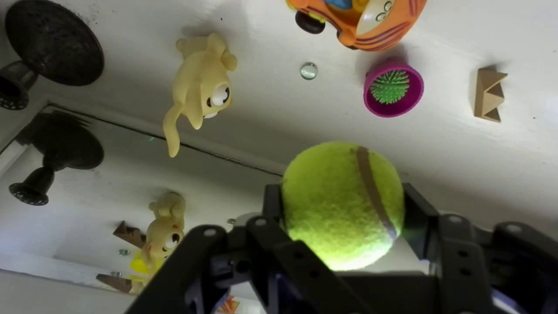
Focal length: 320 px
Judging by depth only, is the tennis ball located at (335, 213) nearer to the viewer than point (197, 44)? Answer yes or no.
yes
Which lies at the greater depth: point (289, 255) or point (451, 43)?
Point (451, 43), I'd say.
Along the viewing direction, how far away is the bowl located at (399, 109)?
That's 34.4 centimeters.
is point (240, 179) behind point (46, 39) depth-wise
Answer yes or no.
yes
